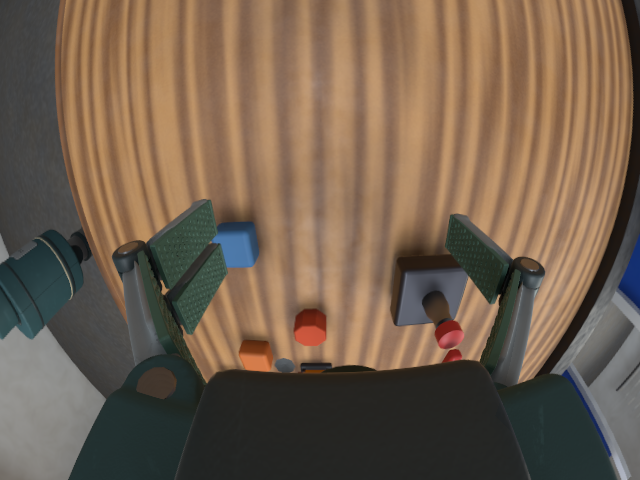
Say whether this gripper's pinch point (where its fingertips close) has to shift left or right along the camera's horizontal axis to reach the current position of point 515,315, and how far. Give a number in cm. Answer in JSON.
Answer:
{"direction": "right", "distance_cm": 6.5}

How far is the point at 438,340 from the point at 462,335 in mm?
32

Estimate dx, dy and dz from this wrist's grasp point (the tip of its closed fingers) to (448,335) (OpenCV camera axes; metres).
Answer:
(0.146, 0.120, 0.098)

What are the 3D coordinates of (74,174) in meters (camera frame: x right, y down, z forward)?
(-0.486, -0.130, 0.339)

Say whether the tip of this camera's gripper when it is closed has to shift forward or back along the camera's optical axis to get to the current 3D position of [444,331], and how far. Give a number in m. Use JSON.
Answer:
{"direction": "forward", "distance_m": 0.104}

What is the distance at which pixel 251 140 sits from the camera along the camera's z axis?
0.324 meters

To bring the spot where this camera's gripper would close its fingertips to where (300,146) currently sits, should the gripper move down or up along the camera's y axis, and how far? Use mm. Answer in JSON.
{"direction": "up", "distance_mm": 119}

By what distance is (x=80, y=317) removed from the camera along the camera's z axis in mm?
1771

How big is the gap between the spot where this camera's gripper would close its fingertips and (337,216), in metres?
0.198

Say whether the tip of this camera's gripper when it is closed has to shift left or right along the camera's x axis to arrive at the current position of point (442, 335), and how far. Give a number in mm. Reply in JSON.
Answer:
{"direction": "right", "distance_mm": 140}

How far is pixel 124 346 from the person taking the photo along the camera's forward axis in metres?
1.875

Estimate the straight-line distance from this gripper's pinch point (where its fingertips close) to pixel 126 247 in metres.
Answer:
0.127

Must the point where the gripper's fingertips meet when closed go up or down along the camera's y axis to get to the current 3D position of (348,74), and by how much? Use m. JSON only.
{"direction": "up", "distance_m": 0.205}

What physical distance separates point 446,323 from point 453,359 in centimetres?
4.8

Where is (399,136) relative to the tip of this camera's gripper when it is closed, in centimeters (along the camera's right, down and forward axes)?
(9.6, -13.3, 14.0)

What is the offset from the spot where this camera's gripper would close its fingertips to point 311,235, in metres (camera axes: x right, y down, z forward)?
(-0.022, -0.003, 0.210)

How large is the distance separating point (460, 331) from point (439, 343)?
0.030 metres

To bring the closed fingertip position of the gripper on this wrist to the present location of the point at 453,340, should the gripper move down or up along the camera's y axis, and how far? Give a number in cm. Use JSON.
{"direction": "down", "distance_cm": 12.8}

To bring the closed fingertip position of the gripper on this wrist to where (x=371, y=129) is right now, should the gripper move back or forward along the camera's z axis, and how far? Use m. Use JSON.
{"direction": "forward", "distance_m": 0.138}

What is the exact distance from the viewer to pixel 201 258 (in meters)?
0.160
